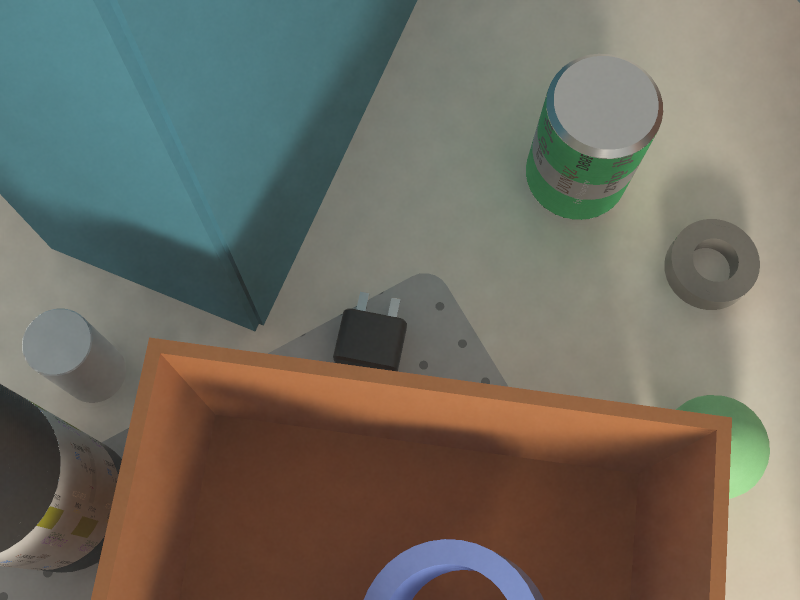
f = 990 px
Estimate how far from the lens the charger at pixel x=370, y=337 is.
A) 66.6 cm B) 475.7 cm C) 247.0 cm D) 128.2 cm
A

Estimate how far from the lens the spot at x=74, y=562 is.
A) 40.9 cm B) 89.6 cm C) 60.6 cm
C

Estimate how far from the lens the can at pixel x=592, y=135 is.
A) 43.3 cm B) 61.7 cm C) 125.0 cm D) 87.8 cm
B

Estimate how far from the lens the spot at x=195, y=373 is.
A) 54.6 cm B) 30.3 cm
A

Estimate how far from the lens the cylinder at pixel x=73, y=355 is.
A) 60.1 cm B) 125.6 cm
A

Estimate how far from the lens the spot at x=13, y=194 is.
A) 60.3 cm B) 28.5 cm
A

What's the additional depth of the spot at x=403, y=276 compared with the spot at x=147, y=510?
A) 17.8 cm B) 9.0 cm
A

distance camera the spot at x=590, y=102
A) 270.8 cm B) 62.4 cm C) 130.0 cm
B

